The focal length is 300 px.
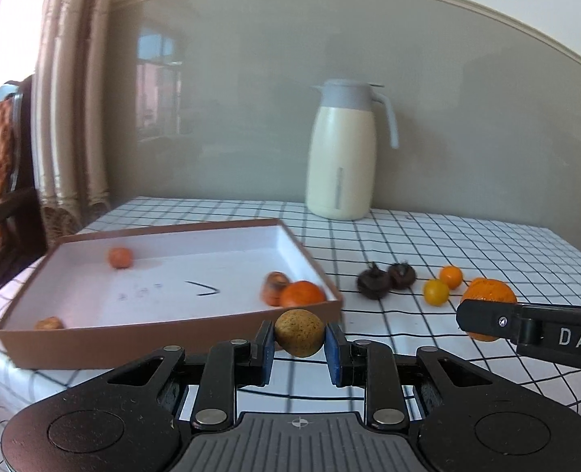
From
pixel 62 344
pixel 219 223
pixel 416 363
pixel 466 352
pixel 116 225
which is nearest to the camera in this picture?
pixel 416 363

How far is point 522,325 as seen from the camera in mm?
84

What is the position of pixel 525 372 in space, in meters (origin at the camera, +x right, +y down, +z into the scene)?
(0.228, 0.128, 0.206)

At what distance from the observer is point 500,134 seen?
1.913 feet

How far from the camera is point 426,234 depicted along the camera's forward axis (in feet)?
1.751

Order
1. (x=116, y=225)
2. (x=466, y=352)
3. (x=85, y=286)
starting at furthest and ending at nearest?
(x=116, y=225) > (x=85, y=286) > (x=466, y=352)

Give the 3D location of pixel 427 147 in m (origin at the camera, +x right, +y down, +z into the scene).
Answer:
(0.306, -0.205, 0.618)

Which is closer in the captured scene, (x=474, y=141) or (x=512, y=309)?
(x=512, y=309)

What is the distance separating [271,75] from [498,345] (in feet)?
2.069

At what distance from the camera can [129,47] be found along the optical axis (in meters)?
0.571

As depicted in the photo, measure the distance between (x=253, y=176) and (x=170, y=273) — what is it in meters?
0.369

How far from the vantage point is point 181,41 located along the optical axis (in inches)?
22.44

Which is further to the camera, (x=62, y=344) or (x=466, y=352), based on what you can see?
(x=466, y=352)

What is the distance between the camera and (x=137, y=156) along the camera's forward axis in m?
0.669

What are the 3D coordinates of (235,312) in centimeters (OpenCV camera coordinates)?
(-5.6, 7.6, 29.8)

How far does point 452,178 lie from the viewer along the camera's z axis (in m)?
0.637

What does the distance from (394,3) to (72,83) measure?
29.55 inches

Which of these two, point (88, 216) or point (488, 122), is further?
point (88, 216)

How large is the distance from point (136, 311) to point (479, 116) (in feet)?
2.513

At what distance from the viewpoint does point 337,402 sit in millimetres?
199

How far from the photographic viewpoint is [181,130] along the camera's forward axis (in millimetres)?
644

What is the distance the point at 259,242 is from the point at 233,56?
0.442m

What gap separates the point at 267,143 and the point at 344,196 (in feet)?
0.720
